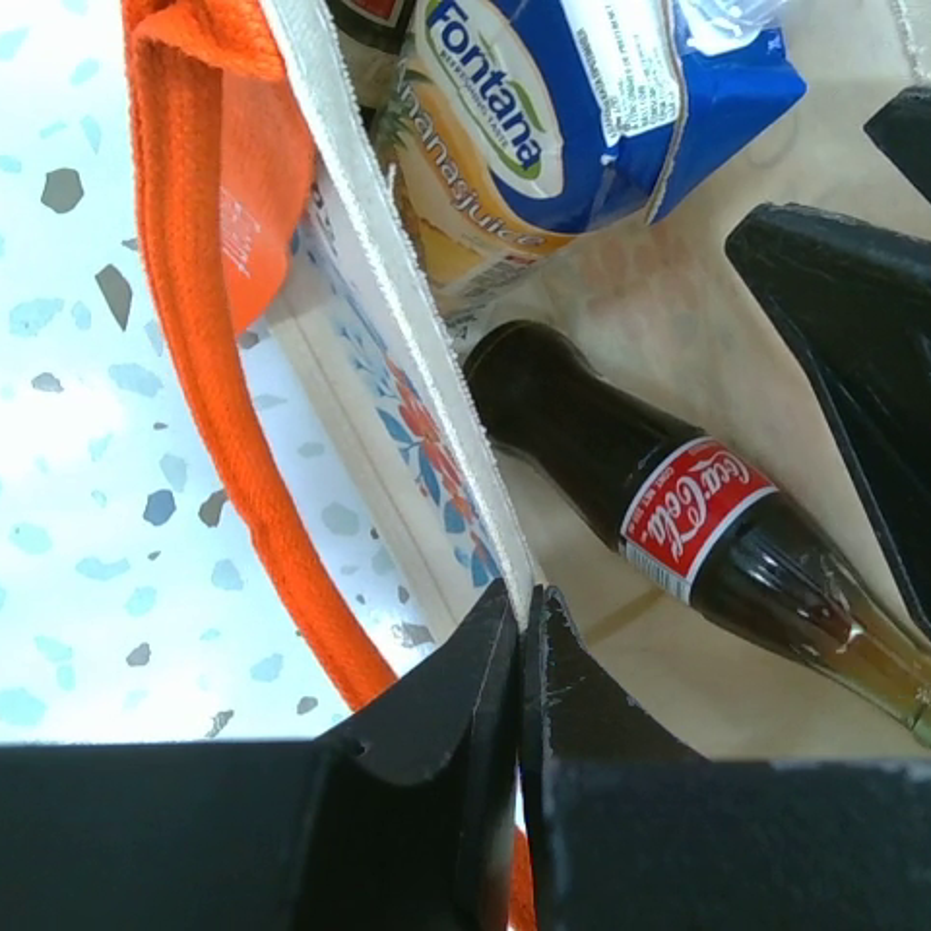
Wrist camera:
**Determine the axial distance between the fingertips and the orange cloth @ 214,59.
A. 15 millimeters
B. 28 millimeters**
B

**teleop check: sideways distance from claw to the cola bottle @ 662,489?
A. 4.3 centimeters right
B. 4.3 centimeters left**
A

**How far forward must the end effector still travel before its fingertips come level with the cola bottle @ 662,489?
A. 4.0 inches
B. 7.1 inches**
A

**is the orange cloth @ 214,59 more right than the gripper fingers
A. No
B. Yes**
A

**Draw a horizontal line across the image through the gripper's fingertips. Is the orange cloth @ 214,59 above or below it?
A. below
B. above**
B

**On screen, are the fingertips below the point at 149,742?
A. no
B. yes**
A

